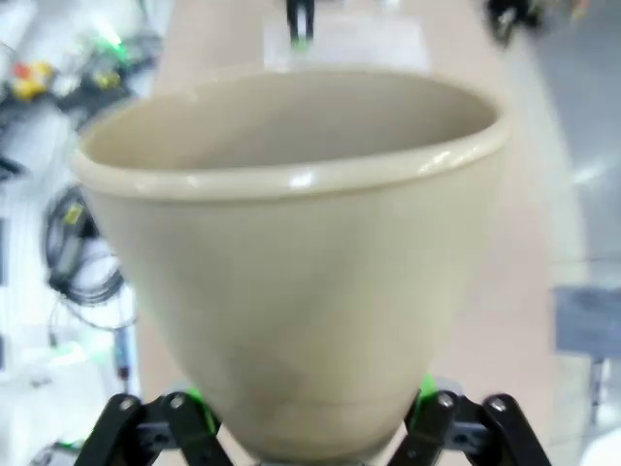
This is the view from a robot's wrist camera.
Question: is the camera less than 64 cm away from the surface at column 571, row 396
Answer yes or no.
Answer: no

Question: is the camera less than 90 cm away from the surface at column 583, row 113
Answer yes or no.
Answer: no

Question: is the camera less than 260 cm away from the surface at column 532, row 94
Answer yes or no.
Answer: yes

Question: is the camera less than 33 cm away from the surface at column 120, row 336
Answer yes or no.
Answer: no

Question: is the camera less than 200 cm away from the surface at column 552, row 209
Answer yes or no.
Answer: yes

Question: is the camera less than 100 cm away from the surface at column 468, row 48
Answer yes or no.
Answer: yes

